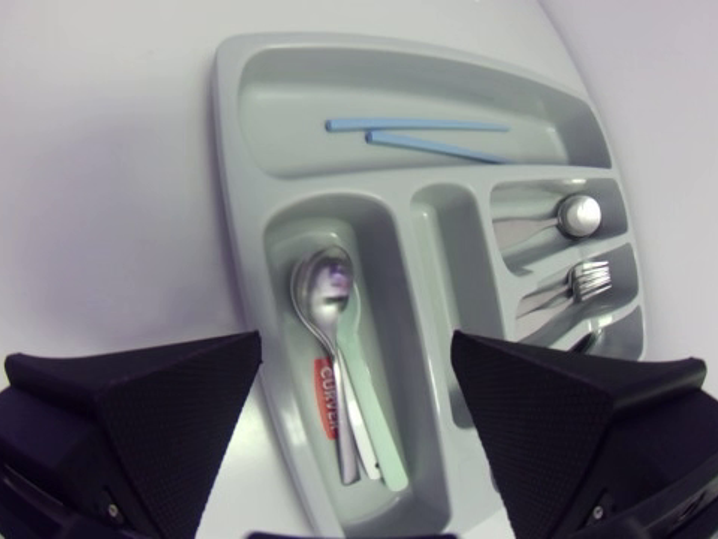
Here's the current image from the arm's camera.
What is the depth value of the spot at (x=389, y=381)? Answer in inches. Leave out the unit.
6.4
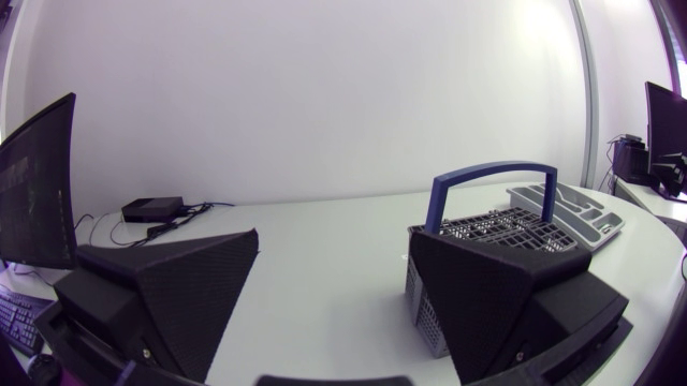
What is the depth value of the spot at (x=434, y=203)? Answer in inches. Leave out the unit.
9.2
